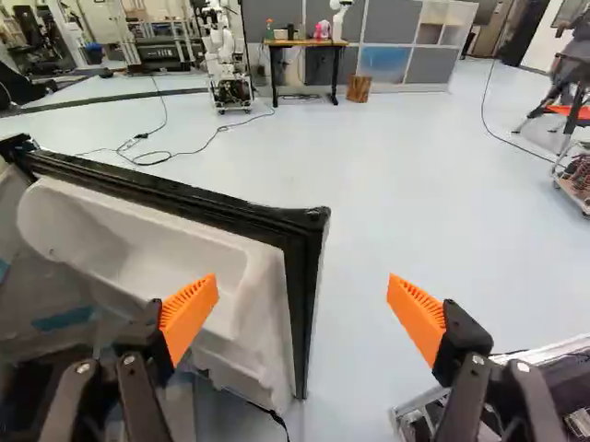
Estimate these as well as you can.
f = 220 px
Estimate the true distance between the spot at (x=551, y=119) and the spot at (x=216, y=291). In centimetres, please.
473.3 centimetres
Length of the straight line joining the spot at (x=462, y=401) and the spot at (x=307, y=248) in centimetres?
14.5 centimetres
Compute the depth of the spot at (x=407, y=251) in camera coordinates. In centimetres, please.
123.4 centimetres
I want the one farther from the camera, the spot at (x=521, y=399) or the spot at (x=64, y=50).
the spot at (x=64, y=50)
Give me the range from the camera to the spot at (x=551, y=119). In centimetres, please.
292.3 centimetres
